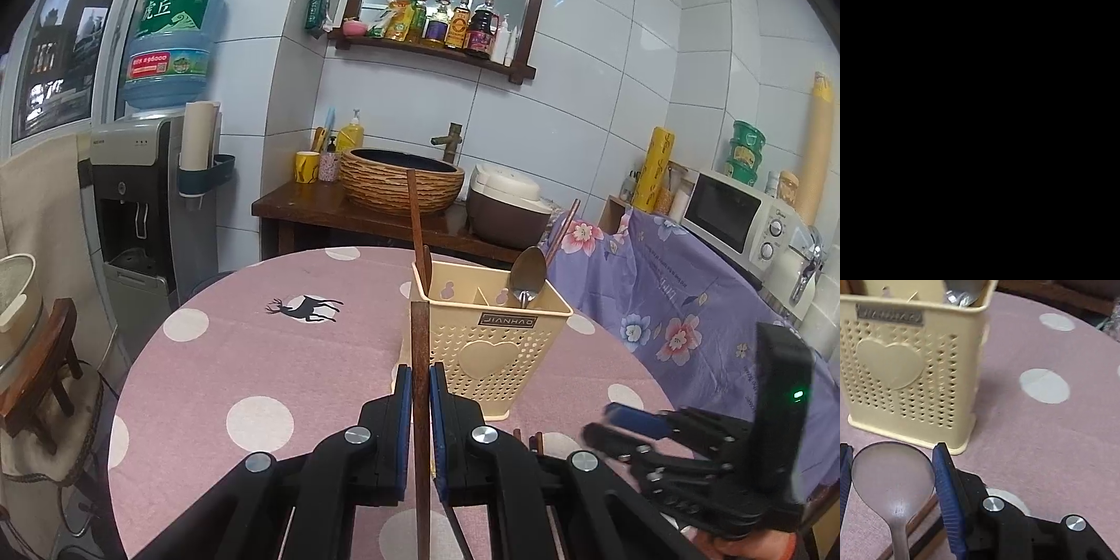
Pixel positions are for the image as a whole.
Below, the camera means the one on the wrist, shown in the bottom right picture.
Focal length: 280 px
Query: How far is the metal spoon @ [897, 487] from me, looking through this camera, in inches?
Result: roughly 4.5 inches
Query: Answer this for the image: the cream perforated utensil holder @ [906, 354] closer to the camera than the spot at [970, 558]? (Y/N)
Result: N
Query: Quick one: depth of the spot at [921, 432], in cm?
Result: roughly 26.7 centimetres
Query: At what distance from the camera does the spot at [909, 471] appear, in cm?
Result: roughly 12.0 centimetres
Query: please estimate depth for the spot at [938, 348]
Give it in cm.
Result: roughly 19.1 centimetres
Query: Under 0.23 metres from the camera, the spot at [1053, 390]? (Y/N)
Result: N
